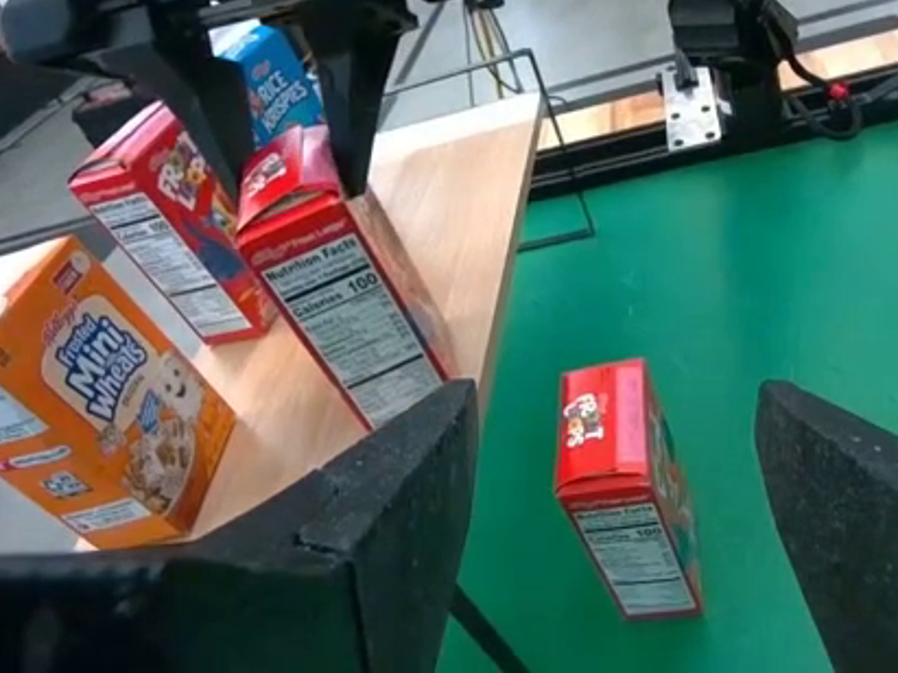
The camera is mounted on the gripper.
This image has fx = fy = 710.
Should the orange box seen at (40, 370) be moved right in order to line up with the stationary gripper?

yes

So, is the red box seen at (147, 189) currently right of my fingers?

no

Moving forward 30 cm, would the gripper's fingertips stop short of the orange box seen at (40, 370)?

no

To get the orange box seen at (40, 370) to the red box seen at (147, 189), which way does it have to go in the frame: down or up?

up

